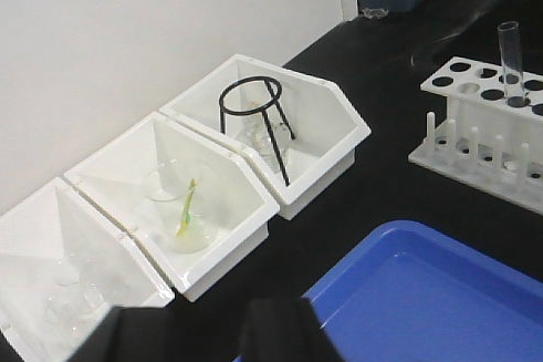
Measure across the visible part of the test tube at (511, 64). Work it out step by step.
Real size ≈ 9.3 cm
Edge pixels: (507, 21), (516, 106)
Size in pixels = √((516 - 507)² + (106 - 21)²) = 85 px
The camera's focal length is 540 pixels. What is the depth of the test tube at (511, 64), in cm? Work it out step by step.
Depth = focal length · real size / size in pixels = 540 · 9.3 / 85 = 59.1 cm
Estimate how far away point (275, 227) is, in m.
0.687
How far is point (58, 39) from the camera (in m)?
0.700
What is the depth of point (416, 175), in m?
0.687
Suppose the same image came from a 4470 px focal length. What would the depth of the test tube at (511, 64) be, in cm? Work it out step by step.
Depth = focal length · real size / size in pixels = 4470 · 9.3 / 85 = 489.1 cm
